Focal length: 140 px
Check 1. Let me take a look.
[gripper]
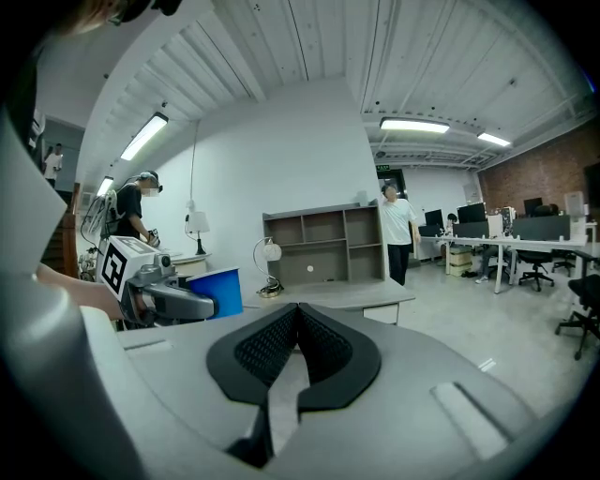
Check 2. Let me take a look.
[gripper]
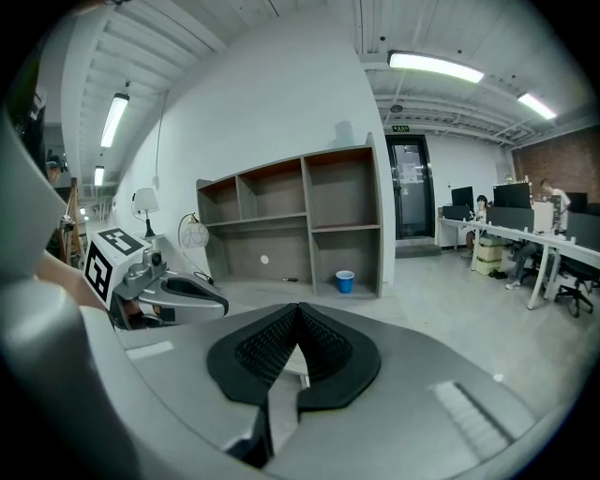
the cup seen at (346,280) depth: 0.54 m
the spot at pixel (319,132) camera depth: 0.56 m
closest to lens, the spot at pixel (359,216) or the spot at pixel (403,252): the spot at pixel (359,216)
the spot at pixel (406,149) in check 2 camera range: 2.48 m
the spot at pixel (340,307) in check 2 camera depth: 0.47 m
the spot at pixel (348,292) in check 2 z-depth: 0.55 m
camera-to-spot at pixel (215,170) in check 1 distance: 1.36 m
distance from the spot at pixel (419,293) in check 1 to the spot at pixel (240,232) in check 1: 2.70 m
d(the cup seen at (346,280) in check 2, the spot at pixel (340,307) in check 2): 0.11 m
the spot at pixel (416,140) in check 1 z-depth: 2.11 m
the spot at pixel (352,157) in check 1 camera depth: 1.09 m
